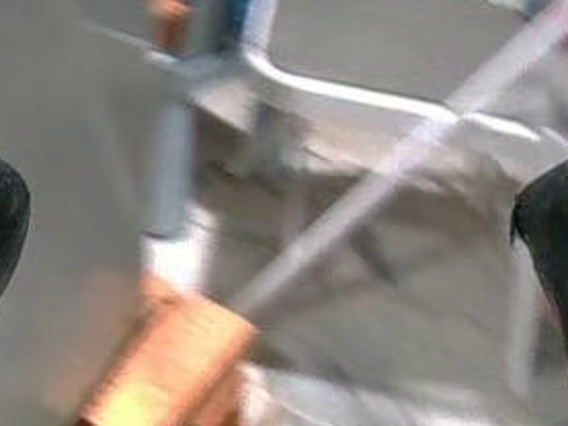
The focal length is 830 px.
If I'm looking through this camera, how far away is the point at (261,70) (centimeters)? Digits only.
85.7
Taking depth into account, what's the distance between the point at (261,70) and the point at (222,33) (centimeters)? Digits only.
23.5
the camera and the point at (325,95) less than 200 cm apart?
yes
